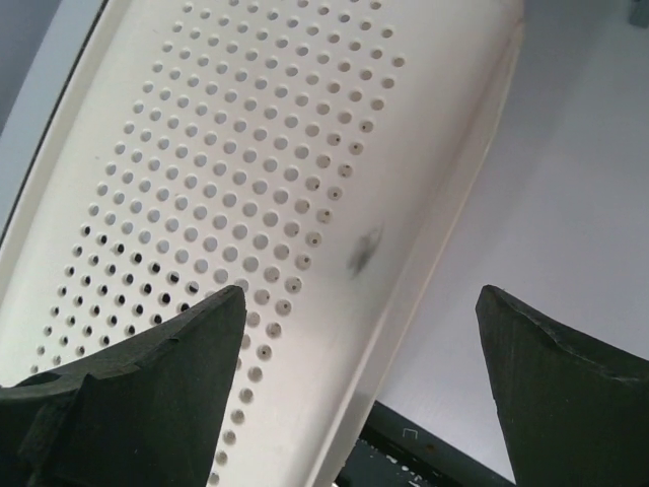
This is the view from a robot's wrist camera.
Q: how far is pixel x=402, y=45 from pixel x=245, y=108 in real life
Answer in mm. Leave out the unit.
A: 72
Q: Please report the distance between the lens and pixel x=89, y=156. Answer in mm. Leave out the unit.
A: 213
Q: What's the distance from my viewpoint to pixel x=245, y=108? Answer in mm. Leave out the unit.
A: 195
Q: Where along the depth axis is pixel x=261, y=455, counting from the camera? Answer in mm. Leave out the unit.
A: 188
